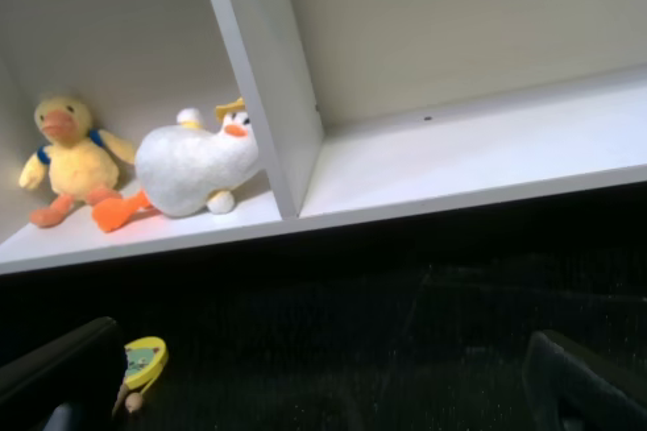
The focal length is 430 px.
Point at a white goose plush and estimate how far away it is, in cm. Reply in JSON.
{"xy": [195, 162], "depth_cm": 34.0}
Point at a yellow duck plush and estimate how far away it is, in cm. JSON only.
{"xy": [75, 158], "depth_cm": 43.8}
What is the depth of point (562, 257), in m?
0.34
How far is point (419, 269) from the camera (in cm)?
37.2
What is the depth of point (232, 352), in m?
0.34
